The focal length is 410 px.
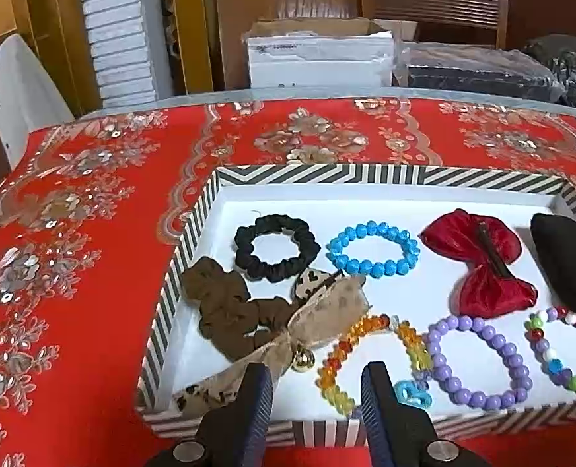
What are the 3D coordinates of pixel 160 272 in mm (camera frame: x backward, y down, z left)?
(-306, 29, 99)

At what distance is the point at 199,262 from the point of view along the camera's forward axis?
244 mm

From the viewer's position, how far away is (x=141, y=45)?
1.009 metres

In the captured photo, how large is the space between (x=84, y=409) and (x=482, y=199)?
359 millimetres

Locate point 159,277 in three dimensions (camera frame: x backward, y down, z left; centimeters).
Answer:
(-30.0, 3.2, 9.9)

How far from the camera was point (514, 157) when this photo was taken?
427mm

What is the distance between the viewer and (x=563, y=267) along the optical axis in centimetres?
24.8

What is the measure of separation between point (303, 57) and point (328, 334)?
1.853 ft

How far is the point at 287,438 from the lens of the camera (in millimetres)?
179

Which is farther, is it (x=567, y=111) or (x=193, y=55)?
(x=193, y=55)

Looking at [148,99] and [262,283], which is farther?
[148,99]

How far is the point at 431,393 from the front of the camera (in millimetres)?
207

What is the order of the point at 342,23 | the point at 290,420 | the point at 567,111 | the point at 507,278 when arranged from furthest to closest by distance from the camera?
the point at 342,23 > the point at 567,111 > the point at 507,278 > the point at 290,420

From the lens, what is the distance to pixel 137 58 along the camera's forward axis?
1.034 m

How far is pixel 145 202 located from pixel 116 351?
178mm

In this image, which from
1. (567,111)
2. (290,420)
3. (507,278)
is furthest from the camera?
(567,111)

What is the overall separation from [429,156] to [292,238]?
0.673 feet

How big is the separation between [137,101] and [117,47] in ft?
0.602

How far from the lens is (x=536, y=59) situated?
0.691 metres

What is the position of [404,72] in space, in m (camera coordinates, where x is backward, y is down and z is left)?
(-0.643, -0.282, -0.195)

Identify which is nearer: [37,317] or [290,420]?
[290,420]

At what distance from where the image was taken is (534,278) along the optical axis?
0.884 feet

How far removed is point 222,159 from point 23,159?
34.6cm
